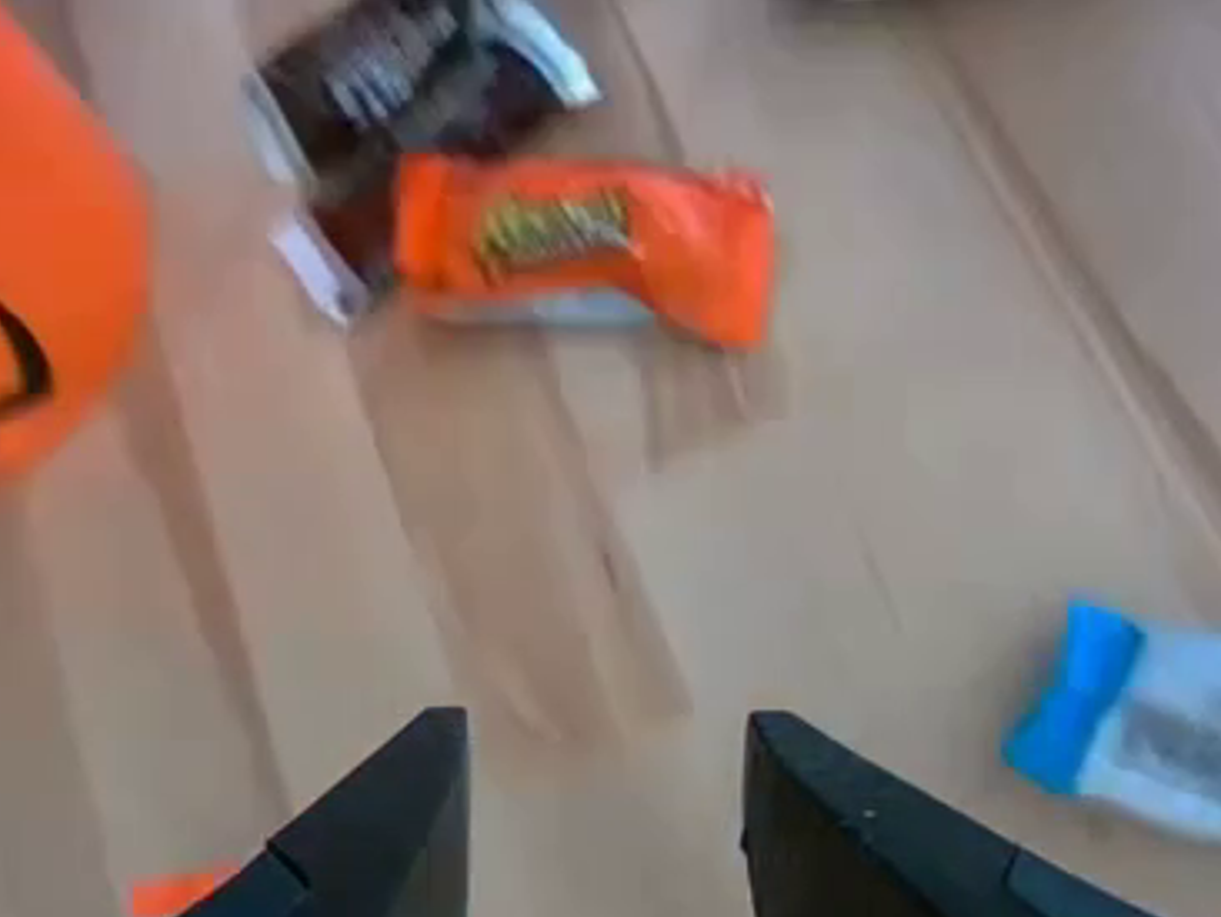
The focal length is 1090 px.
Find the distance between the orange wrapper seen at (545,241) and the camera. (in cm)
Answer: 21.7 cm
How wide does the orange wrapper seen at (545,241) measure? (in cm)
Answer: 3.1 cm
